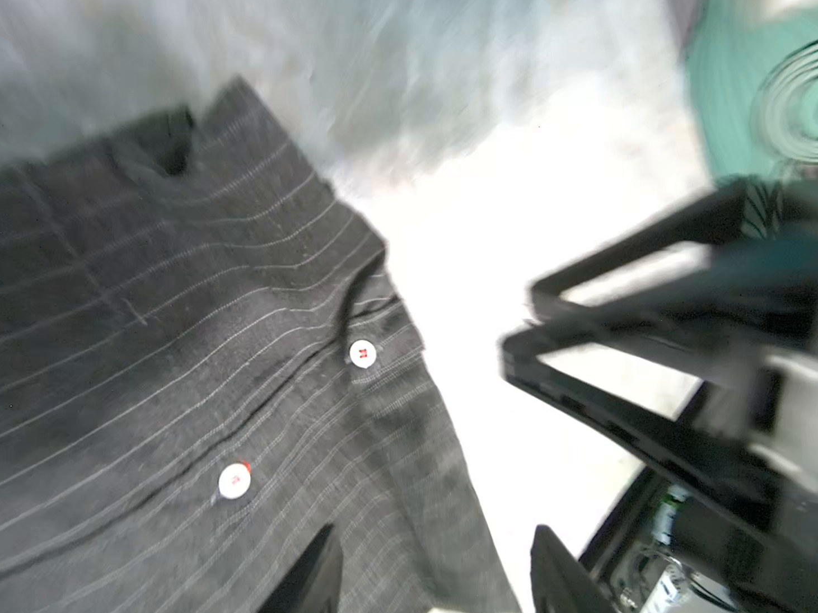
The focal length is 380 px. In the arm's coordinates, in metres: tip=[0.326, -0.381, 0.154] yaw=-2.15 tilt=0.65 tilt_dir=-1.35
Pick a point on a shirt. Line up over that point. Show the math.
Shirt: pixel (138, 340)
Where the gripper would land: (327, 425)
Error right in the image ≈ -0.077 m
Error up in the image ≈ 0.044 m
Image right, in the arm's axes = (cos(yaw), sin(yaw)) = (cos(-2.15), sin(-2.15)) = (-0.547, -0.837)
Image up, in the arm's axes = (-sin(yaw), cos(yaw)) = (0.837, -0.547)
Move = error right * image right + error up * image up = -0.077 * (-0.547, -0.837) + 0.044 * (0.837, -0.547) = (0.079, 0.040) m
Target = tip + move = (0.326, -0.381) + (0.079, 0.040) = (0.405, -0.341) m
Distance to move = sqrt(0.079^2 + 0.040^2) = 0.089 m
Lined up before moving (within 0.02 m)? 0.089 >= 0.02, so no
